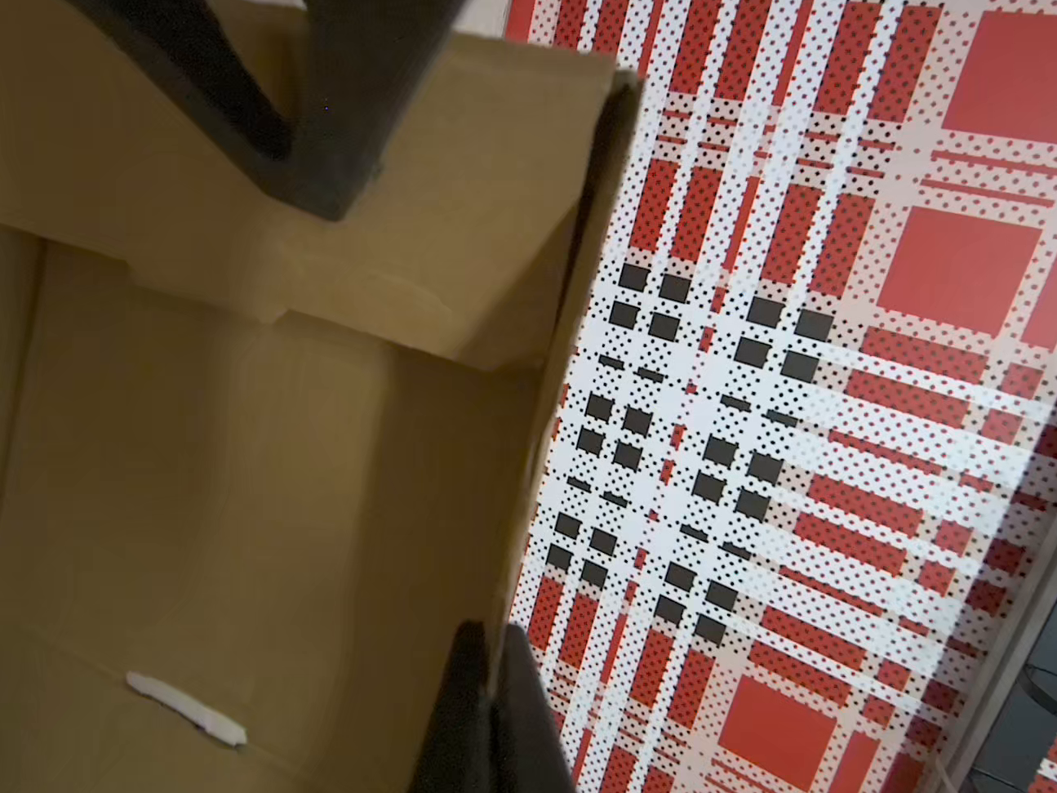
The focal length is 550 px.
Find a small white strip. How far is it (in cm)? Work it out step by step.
Position in the image: (188, 708)
Edge pixels: (126, 674), (247, 742)
Size in pixels = √((247 − 126)² + (742 − 674)²) = 139 px
True size ≈ 3.8 cm
Distance = focal length × true size ÷ size in pixels = 550 × 3.8 ÷ 139 = 15.0 cm
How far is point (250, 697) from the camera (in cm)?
13.9
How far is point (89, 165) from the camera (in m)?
0.105
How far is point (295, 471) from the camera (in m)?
0.133
